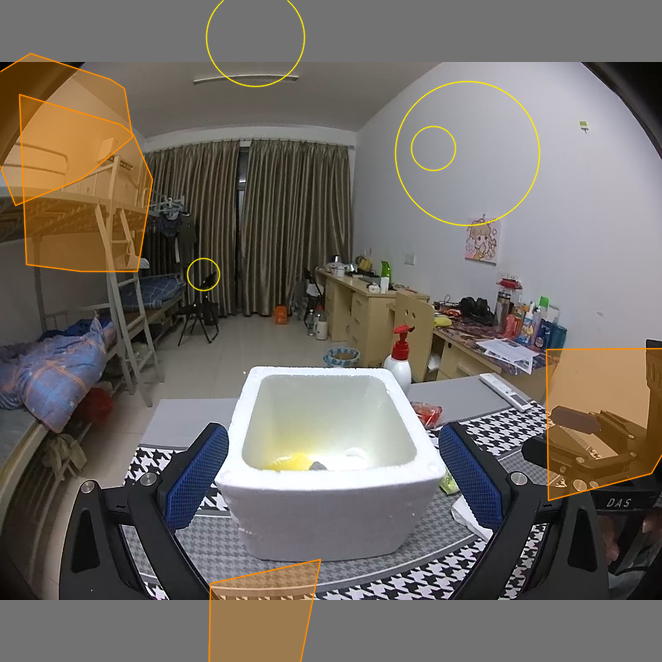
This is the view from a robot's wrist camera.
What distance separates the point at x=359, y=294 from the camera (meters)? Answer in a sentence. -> The camera sees the point at x=359, y=294 at a depth of 2.046 m.
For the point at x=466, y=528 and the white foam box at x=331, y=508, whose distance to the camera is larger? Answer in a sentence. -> Of the point at x=466, y=528 and the white foam box at x=331, y=508, the more distant from the viewpoint is the point at x=466, y=528.
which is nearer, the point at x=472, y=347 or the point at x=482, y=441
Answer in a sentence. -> In the comparison between the point at x=472, y=347 and the point at x=482, y=441, the closer to the camera is the point at x=482, y=441.
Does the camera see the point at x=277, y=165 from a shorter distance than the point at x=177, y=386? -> No
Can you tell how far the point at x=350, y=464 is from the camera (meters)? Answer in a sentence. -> The camera is separated from the point at x=350, y=464 by 0.336 m.
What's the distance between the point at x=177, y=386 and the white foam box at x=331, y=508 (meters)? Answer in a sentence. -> The white foam box at x=331, y=508 lies at a distance from the point at x=177, y=386 of about 2.079 m.
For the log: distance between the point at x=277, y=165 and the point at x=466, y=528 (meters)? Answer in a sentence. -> distance from the point at x=277, y=165 to the point at x=466, y=528 is roughly 4.091 m
